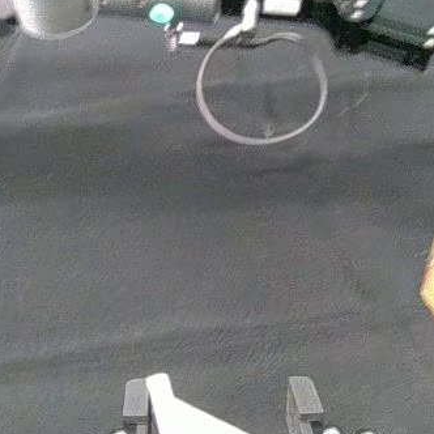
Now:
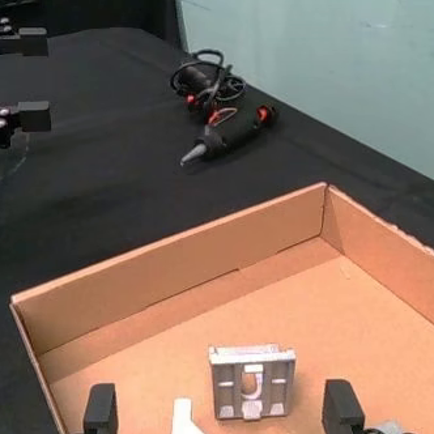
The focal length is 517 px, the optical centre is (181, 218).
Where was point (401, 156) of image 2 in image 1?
out of view
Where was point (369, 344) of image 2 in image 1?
out of view
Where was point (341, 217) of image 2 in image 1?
out of view
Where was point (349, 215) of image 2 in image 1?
out of view
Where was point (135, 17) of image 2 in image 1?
out of view
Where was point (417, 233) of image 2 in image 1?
out of view
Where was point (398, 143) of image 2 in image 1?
out of view
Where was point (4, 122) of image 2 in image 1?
out of view
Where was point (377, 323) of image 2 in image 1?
out of view
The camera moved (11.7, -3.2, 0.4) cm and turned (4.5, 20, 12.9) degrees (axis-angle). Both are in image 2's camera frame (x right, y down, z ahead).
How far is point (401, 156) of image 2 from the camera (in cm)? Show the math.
In image 1: out of view, so can't triangulate
Estimated depth ≈ 78.7 cm
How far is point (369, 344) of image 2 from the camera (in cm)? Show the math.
In image 1: out of view, so can't triangulate
Estimated depth ≈ 27.2 cm
